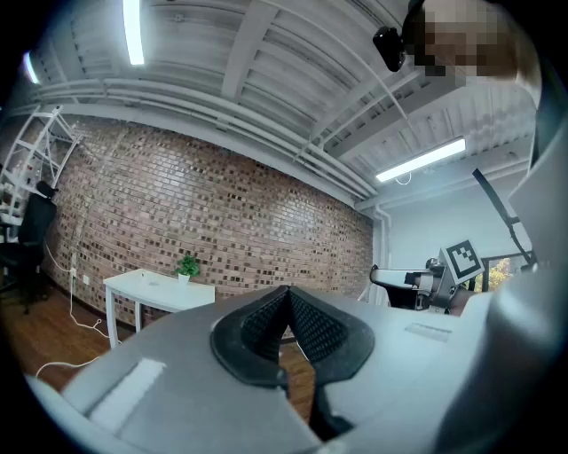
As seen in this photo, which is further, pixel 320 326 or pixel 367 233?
pixel 367 233

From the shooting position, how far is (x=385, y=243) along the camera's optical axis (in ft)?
7.618

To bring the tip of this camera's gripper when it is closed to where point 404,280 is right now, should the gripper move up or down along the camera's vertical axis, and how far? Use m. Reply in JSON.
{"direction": "down", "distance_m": 0.036}

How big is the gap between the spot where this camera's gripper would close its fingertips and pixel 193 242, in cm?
144.4

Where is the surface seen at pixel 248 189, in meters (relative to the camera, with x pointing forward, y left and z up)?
(1.571, 0.449, 0.426)

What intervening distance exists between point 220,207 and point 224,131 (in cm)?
108.6

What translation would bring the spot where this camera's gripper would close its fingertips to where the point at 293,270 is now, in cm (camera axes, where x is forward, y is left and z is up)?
(157.5, -10.2, -54.6)

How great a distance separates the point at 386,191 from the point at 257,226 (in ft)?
7.838

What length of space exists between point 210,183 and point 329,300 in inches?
64.24

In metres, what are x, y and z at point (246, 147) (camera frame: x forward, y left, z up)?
(1.639, 0.525, 1.044)

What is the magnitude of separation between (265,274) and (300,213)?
0.949 metres

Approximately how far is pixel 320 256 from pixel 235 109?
2166 millimetres

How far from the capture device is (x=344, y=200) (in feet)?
8.002

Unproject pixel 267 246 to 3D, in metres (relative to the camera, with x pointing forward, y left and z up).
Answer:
(1.576, 0.207, -0.274)

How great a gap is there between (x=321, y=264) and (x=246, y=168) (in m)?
1.710

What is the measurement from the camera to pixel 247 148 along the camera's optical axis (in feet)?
5.393

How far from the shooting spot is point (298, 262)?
5.698ft

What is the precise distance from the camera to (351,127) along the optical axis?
150.6 cm

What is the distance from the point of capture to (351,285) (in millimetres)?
2177

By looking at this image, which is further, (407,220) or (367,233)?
(367,233)

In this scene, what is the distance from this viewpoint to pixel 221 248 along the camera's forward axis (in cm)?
132.8

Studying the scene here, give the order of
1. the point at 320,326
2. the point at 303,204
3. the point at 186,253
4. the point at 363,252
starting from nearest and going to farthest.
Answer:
the point at 320,326 → the point at 186,253 → the point at 303,204 → the point at 363,252

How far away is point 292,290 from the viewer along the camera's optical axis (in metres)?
0.099

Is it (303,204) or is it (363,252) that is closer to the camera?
(303,204)

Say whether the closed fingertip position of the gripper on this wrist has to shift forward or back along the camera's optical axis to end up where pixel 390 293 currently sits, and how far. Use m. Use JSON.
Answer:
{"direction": "forward", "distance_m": 0.072}

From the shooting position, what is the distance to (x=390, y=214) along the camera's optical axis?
236.0cm

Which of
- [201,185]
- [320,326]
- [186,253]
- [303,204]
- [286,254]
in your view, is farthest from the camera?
[303,204]
